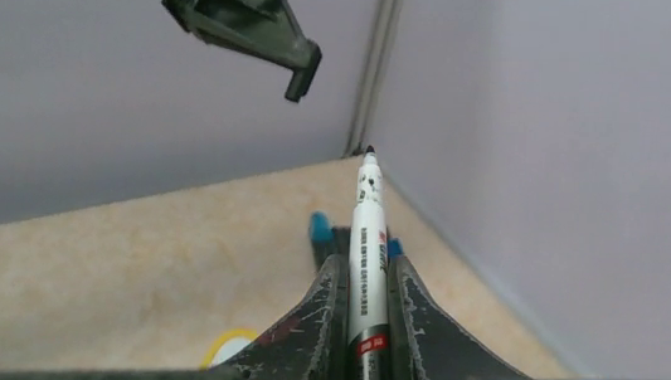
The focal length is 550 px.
**Question:** Please identify which of the spot at pixel (499, 81) and the spot at pixel (607, 252) is nearest the camera.
**Answer:** spot at pixel (607, 252)

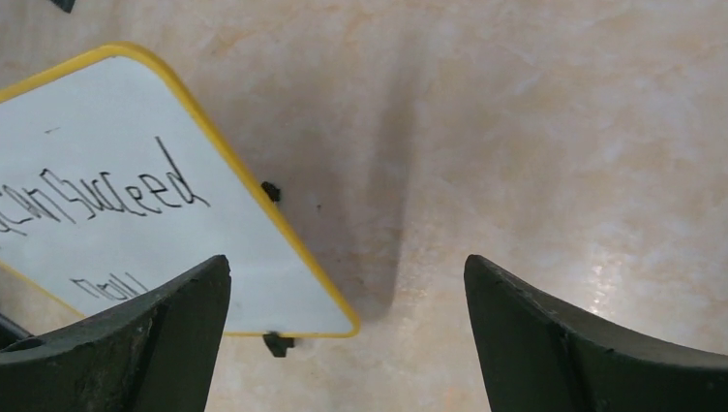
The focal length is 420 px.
**Question:** Please identify which of the spot at pixel (136, 115) and the spot at pixel (279, 313) is nearest the camera.
**Answer:** spot at pixel (136, 115)

